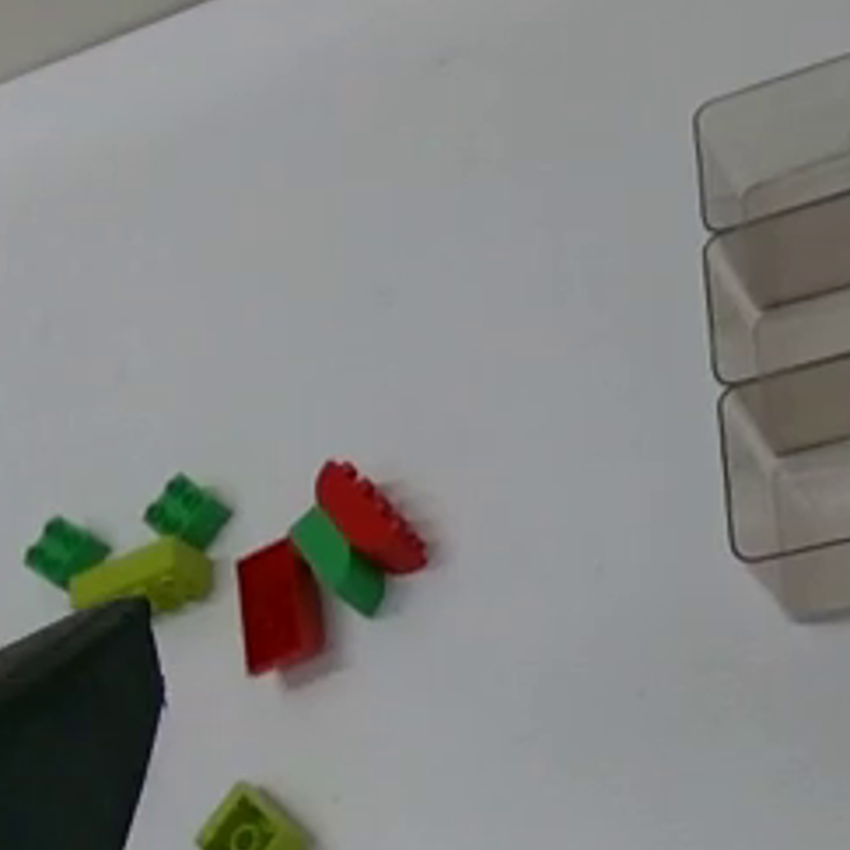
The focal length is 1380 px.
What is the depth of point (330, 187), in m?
0.796
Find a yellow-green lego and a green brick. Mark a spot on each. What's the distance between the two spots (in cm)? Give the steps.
Yellow-green lego: pixel (173, 582), depth ≈ 66.6 cm
Green brick: pixel (330, 554), depth ≈ 62.3 cm
Offset in the image plane ≈ 8.7 cm
Depth offset = 66.6 - 62.3 = 4.3 cm
Straight-line distance = sqrt(offset in the image plane^2 + depth offset^2) = sqrt(8.7^2 + 4.3^2) = 9.7 cm
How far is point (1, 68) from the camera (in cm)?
102.5
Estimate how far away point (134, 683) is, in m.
0.145
